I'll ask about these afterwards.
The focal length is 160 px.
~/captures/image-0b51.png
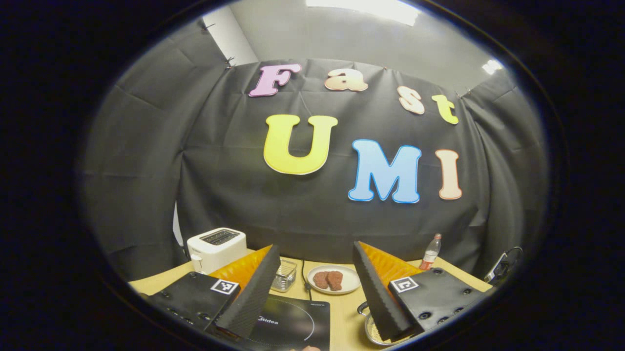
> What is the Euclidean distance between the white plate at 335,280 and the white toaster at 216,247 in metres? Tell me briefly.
Approximately 0.433 m.
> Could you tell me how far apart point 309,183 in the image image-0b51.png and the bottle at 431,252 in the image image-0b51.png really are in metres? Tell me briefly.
My estimate is 0.653 m.
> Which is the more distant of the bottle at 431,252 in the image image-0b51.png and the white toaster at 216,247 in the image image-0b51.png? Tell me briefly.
The bottle, I'd say.
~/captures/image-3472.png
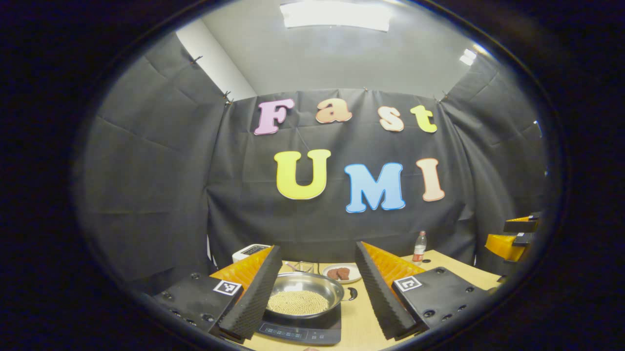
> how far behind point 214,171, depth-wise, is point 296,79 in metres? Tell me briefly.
1.432 m more distance.
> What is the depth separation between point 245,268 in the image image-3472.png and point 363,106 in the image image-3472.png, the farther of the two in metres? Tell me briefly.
About 0.944 m.
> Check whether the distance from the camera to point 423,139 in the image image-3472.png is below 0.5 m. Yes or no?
No.
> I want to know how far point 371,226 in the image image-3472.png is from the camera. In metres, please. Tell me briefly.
Looks like 0.824 m.
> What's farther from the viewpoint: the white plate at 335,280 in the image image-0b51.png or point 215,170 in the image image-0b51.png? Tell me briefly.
Point 215,170 in the image image-0b51.png.
